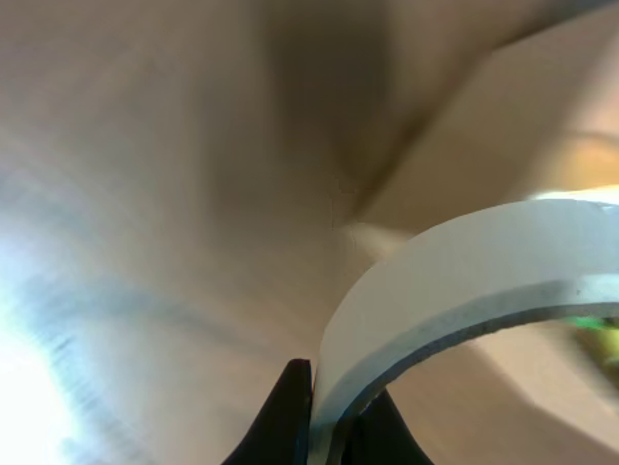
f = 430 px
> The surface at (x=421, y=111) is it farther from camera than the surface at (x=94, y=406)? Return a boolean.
True
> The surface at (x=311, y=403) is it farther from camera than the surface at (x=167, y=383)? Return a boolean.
False
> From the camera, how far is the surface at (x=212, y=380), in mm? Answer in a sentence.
In this image, the depth of the surface at (x=212, y=380) is roughly 212 millimetres.
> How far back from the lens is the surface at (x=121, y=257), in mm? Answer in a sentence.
Judging by eye, the surface at (x=121, y=257) is 191 millimetres from the camera.
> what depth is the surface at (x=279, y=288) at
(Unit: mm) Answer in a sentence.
Looking through the camera, the surface at (x=279, y=288) is about 219 millimetres away.
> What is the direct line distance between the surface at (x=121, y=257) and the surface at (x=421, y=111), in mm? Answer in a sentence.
The distance separating the surface at (x=121, y=257) and the surface at (x=421, y=111) is roughly 171 millimetres.
